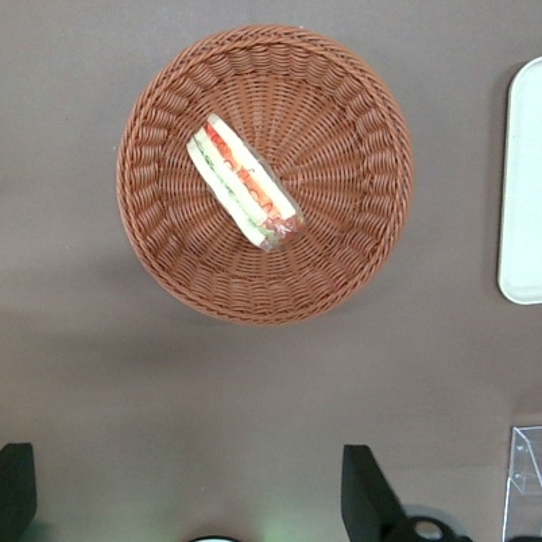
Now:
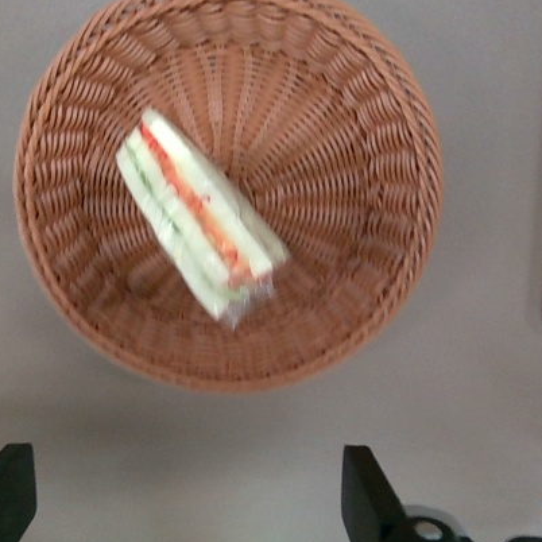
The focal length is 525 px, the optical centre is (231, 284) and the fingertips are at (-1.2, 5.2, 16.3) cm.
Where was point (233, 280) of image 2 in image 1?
[269, 220]
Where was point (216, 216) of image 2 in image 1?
[258, 181]
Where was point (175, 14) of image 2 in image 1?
[236, 51]
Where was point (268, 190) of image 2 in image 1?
[292, 176]
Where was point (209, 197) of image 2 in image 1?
[254, 169]
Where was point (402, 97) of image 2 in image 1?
[385, 111]
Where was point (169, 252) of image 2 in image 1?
[224, 208]
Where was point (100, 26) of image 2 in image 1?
[187, 57]
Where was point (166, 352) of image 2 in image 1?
[211, 293]
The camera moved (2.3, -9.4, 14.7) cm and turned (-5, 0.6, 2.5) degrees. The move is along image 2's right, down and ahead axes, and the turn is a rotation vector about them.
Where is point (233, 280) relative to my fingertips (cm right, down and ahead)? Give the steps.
Match in image 1: (269, 220)
Lens distortion: small
Corrected for the turn = (269, 220) rotated by (5, -0.6, -2.5) degrees = (260, 171)
Parallax in y = 171 - 280 = -109 px
Pixels from centre = 171 - 284 = -113 px
Depth = (focal length × move down - pixels from centre × move ahead) / parallax = (525 × (-9.4) - (-113) × 14.7) / (-109) = (-4935 - (-1661.1)) / (-109) = -3273.9 / (-109) = 30.0 cm
Right of the camera = (x - centre x) × depth / focal length = (233 - 231) × 30.0 / 525 = 0.1 cm
Down from the camera = (y - centre y) × depth / focal length = (280 - 284) × 30.0 / 525 = -0.2 cm
Offset = (right, down, depth) - fingertips = (0.1, -0.2, 30.0) - (-1.2, 5.2, 16.3) = (1.3, -5.4, 13.7) cm
Would the fingertips close on that exact spot? no
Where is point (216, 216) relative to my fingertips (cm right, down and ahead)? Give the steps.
Match in image 1: (258, 181)
Lens distortion: small
Corrected for the turn = (258, 181) rotated by (5, -0.6, -2.5) degrees = (247, 132)
Parallax in y = 132 - 216 = -84 px
Pixels from centre = 132 - 284 = -152 px
Depth = (focal length × move down - pixels from centre × move ahead) / parallax = (525 × (-9.4) - (-152) × 14.7) / (-84) = (-4935 - (-2234.4)) / (-84) = -2700.6 / (-84) = 32.1 cm
Right of the camera = (x - centre x) × depth / focal length = (216 - 231) × 32.1 / 525 = -0.9 cm
Down from the camera = (y - centre y) × depth / focal length = (216 - 284) × 32.1 / 525 = -4.2 cm
Offset = (right, down, depth) - fingertips = (-0.9, -4.2, 32.1) - (-1.2, 5.2, 16.3) = (0.3, -9.4, 15.8) cm
Would the fingertips close on that exact spot? no
